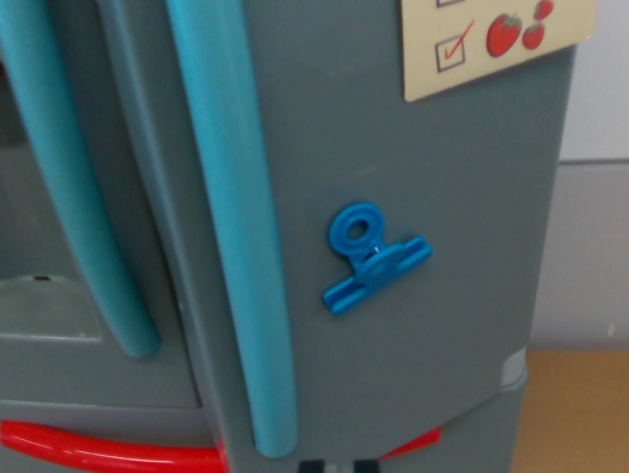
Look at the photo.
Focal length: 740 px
Say whether the checklist sticker sits closer to the lens than pixel 62,409 does. Yes or no? Answer: Yes.
How far does the blue clip lie from the point of view of this shot? A rough figure will do. Answer: It's about 269 millimeters away.
What is the distance between pixel 18,215 and pixel 216,96, measured point to point? A rough figure will do. Answer: My estimate is 216 millimeters.
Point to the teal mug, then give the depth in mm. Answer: The camera can't see the teal mug from here.
Which is more close to camera, pixel 397,365 or the red drawer handle at pixel 108,450? Answer: Looks like pixel 397,365.
Could you work out the distance between pixel 47,272 and pixel 554,313? A rough figure will do. Answer: That's roughly 421 millimeters.
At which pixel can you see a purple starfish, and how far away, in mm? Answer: I can't see the purple starfish here.
